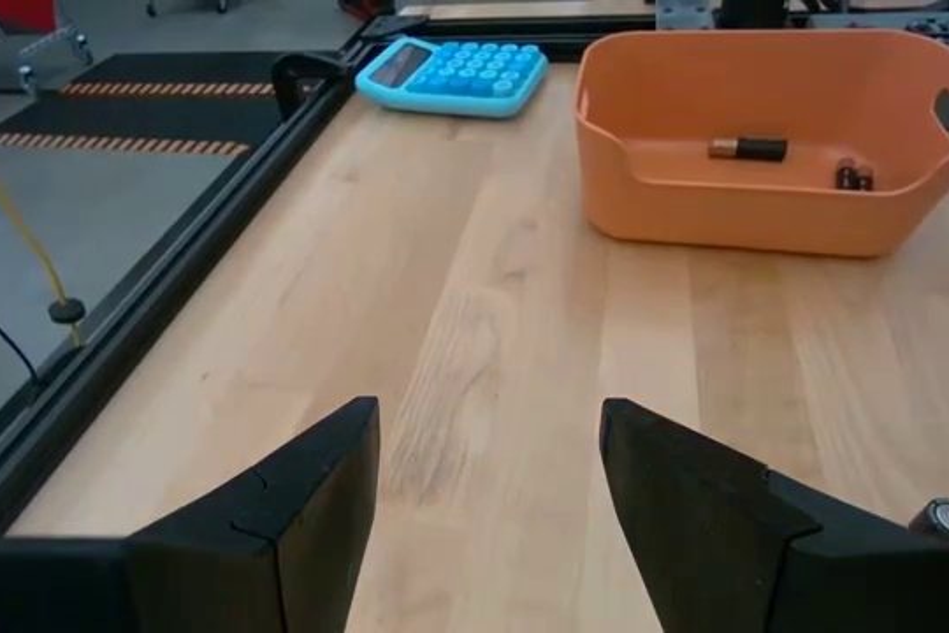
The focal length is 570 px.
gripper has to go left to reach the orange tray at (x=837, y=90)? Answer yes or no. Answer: no
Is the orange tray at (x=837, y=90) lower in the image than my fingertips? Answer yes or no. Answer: no
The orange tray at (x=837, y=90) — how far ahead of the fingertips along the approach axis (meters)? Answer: 0.300 meters
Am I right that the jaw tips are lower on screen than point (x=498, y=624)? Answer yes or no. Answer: no
